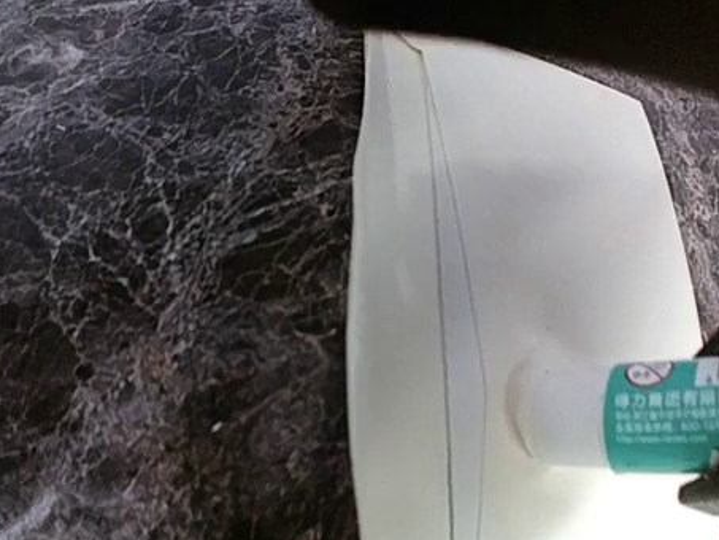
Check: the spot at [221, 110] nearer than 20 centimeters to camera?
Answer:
Yes
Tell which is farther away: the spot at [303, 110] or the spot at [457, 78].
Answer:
The spot at [457, 78]
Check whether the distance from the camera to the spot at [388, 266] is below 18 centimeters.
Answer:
Yes
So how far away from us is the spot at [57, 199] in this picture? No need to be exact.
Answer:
Approximately 10 centimeters
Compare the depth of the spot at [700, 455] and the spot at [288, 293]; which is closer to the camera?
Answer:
The spot at [700, 455]
